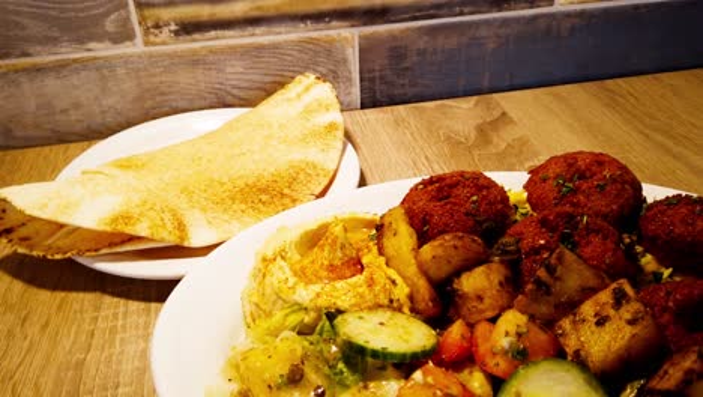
**Question:** Distance of the cucumber slice at <385, 336> from the lens (mm)? Number only.
**Answer:** 365

**Question:** Calculate the distance from the cucumber slice at <385, 336> to the falafel ball at <571, 238>. Give it in mm. Number only.
**Answer:** 84

**Question:** Guess how far the spot at <144, 325> is from the lens. Give it in mm. Number only.
**Answer:** 442

